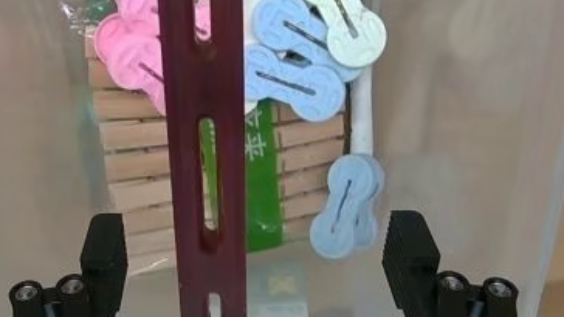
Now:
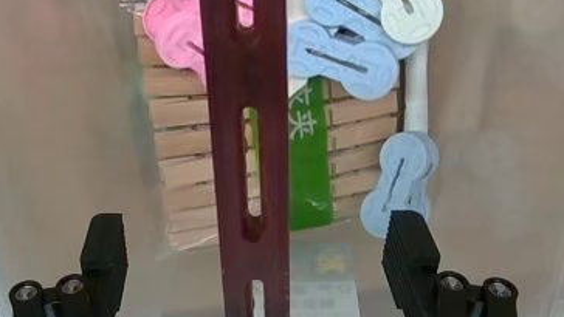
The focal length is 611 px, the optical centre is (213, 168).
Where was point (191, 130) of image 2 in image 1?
[143, 153]
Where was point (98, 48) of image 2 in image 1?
[47, 71]
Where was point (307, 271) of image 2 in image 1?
[259, 292]
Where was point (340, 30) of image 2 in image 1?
[288, 54]
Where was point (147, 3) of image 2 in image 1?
[99, 26]
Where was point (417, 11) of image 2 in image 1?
[362, 36]
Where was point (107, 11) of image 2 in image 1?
[57, 34]
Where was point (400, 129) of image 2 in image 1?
[346, 151]
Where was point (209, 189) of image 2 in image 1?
[163, 208]
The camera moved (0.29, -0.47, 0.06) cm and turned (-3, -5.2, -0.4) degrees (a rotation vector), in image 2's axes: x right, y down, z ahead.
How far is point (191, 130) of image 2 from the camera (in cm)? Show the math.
In image 1: (143, 153)
Lens distortion: small
With the camera's turn undone = (143, 153) rotated by (3, 5.2, 0.4) degrees = (199, 121)
Disparity in y = 121 - 130 = -9 px, too small to triangulate
Depth by eye: about 29.0 cm
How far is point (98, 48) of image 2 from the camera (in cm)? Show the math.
In image 1: (47, 71)
Lens distortion: small
With the camera's turn undone = (47, 71) rotated by (3, 5.2, 0.4) degrees = (105, 39)
Disparity in y = 39 - 48 = -9 px, too small to triangulate
Depth by eye: about 29.0 cm
